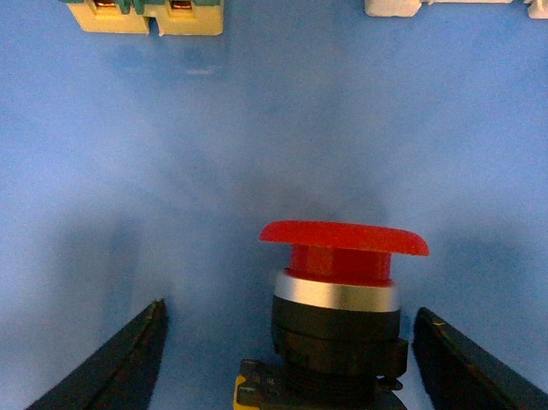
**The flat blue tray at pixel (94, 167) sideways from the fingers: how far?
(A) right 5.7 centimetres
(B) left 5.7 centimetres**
(B)

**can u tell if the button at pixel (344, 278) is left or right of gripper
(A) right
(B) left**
(A)

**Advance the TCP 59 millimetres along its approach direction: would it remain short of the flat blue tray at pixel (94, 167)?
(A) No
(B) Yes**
(A)

